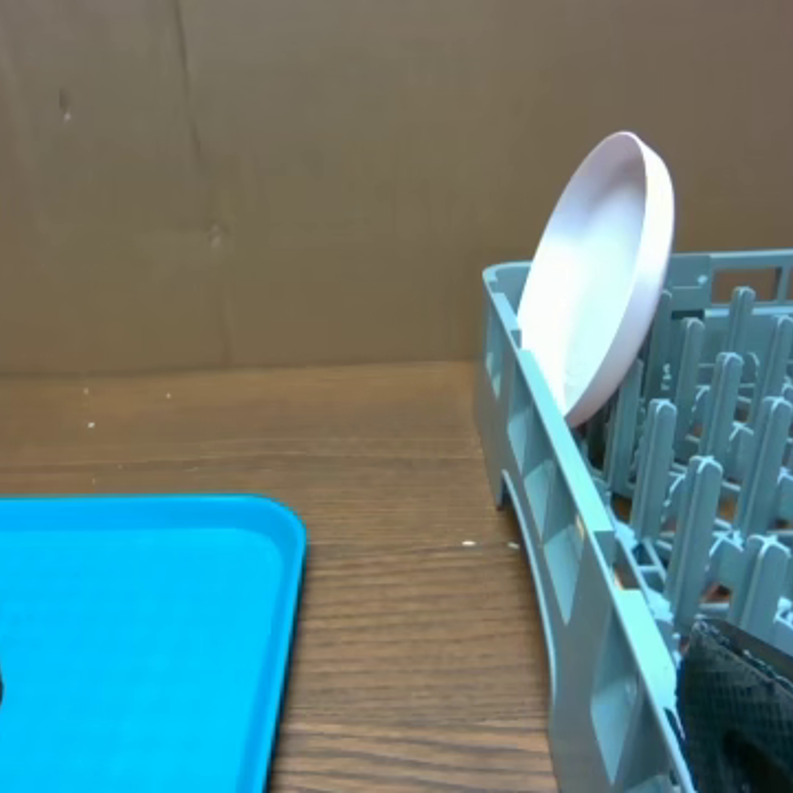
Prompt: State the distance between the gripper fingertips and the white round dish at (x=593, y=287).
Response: 41.5 centimetres in a straight line.

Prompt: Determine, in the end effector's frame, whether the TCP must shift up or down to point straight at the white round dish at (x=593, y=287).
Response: Go down.

